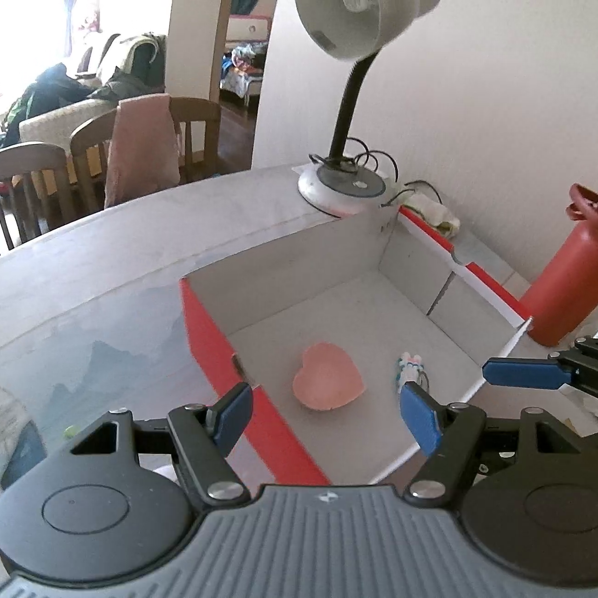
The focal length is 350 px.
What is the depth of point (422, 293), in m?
0.425
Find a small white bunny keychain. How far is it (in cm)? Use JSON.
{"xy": [410, 368], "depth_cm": 35.5}
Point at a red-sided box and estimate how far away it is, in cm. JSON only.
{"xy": [207, 331], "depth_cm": 24.9}
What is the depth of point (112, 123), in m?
0.685
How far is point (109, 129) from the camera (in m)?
0.687
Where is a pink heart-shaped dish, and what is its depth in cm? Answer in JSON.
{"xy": [329, 384], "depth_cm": 31.9}
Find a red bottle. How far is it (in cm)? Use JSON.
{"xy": [579, 272], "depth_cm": 36.3}
